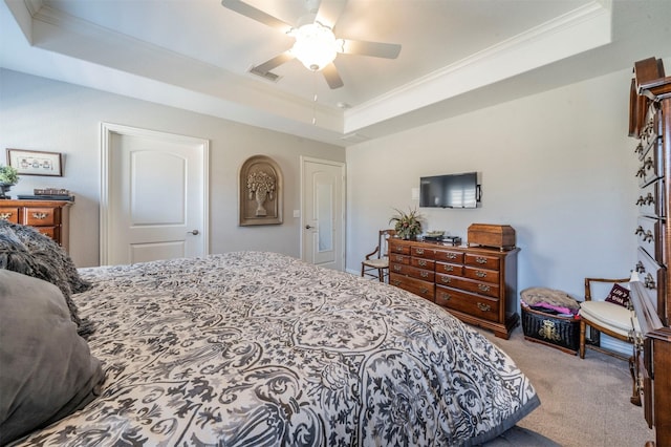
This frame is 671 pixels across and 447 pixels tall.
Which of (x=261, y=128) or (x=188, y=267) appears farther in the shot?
(x=261, y=128)

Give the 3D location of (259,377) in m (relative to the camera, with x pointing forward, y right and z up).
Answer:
(0.67, -0.20, -0.39)

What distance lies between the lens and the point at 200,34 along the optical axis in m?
2.21

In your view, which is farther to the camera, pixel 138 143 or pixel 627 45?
pixel 138 143

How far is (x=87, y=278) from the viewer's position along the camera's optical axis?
63.1 inches

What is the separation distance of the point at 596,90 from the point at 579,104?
0.14 metres

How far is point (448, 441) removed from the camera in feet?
2.85

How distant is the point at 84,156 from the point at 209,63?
61.3 inches

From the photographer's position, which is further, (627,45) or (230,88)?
(230,88)

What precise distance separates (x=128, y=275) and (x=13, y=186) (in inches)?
68.9

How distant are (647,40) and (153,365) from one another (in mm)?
3438

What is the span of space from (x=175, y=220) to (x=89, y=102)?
1.42 metres

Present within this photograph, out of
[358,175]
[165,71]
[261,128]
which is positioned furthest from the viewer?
[358,175]

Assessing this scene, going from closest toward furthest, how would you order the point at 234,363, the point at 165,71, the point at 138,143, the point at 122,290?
the point at 234,363 < the point at 122,290 < the point at 165,71 < the point at 138,143

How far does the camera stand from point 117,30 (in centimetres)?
220

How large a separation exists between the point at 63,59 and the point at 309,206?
3083 mm

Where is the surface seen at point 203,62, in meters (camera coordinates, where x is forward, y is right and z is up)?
(2.64, -1.34, 1.64)

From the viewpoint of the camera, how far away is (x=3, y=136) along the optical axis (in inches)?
89.2

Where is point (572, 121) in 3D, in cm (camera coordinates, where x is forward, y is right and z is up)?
(245, 224, 96)

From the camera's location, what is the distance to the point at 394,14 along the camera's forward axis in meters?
1.95

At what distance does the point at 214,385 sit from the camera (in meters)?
0.63

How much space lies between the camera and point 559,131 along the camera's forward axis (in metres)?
2.52

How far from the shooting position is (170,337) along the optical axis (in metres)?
0.87
